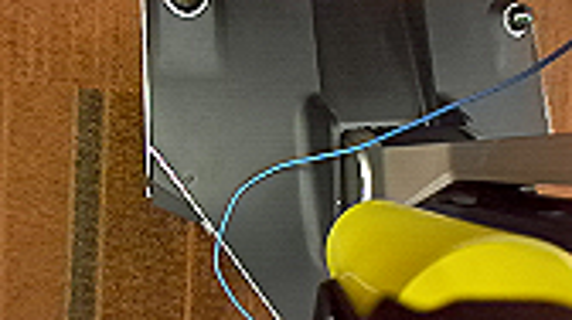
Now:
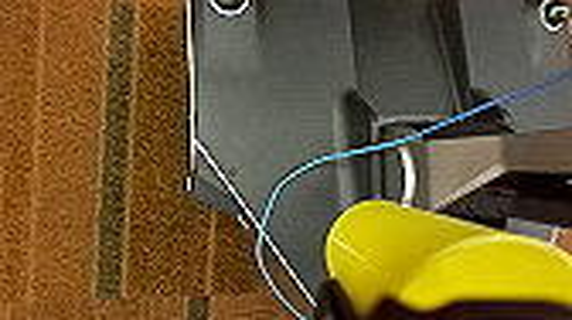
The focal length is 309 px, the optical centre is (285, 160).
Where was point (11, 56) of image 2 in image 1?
out of view
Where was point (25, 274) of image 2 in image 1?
out of view
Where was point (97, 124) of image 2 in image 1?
[65, 215]
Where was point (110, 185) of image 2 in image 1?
[80, 277]
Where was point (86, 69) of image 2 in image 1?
[53, 160]
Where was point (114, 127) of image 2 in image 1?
[83, 218]
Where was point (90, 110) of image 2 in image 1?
[57, 202]
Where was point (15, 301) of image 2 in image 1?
out of view
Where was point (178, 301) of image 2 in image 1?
out of view
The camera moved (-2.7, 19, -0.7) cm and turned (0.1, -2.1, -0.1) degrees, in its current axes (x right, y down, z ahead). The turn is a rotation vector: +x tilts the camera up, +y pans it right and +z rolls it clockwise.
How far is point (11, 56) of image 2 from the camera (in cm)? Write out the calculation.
In image 1: out of view, so can't triangulate
Depth ~ 61.6 cm
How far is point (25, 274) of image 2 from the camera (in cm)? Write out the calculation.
In image 1: out of view, so can't triangulate
Depth ~ 63.4 cm
